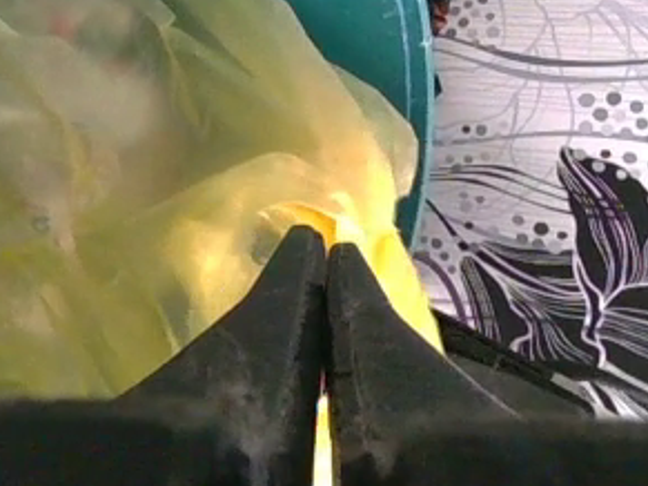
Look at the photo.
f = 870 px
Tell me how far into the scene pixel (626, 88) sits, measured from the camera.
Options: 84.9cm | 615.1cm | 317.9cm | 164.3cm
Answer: 84.9cm
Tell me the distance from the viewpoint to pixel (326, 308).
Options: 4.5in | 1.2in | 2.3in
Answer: 4.5in
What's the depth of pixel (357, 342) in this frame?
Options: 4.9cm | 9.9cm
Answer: 9.9cm
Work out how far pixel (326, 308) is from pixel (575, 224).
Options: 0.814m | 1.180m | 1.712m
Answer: 0.814m
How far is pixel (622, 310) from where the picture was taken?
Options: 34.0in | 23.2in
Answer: 34.0in
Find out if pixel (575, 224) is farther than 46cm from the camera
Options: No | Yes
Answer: Yes
